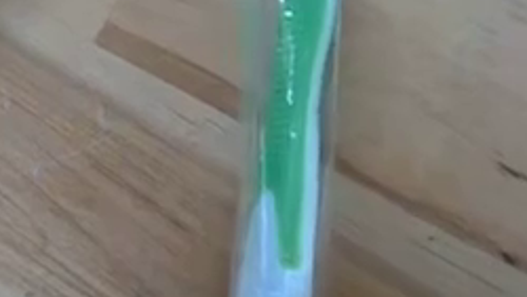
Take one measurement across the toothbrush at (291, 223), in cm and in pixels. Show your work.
True span ≈ 1.1 cm
Endpoints: (246, 220), (320, 225)
Span in the image = √((320 − 246)² + (225 − 220)²) = 74 px
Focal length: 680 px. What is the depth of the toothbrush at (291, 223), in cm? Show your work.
Depth = focal length × true span / span in the image = 680 × 1.1 / 74 = 10.1 cm
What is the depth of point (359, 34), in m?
0.110
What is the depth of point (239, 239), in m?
0.107
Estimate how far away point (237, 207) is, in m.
0.109
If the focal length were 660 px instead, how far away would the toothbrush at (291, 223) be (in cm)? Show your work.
Depth = focal length × true span / span in the image = 660 × 1.1 / 74 = 9.8 cm
